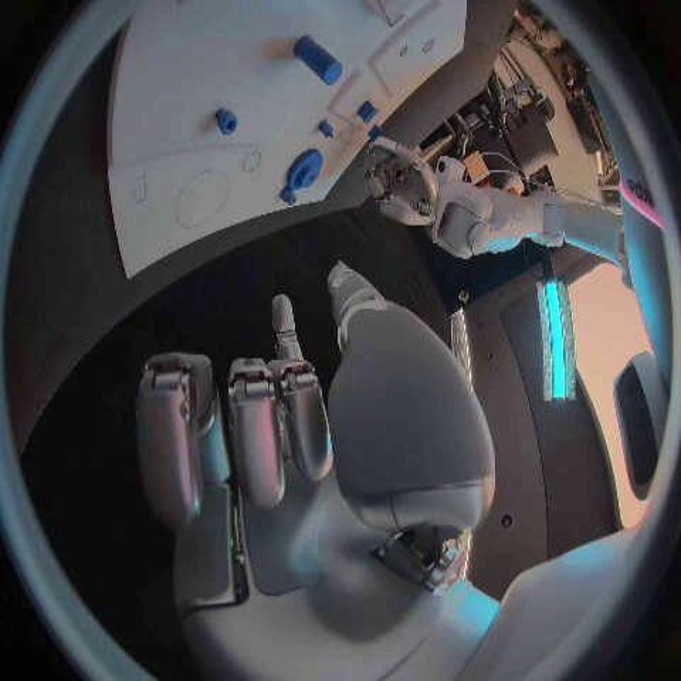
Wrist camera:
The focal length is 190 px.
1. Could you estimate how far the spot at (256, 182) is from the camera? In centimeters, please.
19.6
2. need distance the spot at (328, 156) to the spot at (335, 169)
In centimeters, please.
6.3
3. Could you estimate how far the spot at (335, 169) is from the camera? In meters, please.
0.318
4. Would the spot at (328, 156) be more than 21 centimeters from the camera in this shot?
Yes
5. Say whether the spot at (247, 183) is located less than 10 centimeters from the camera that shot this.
No
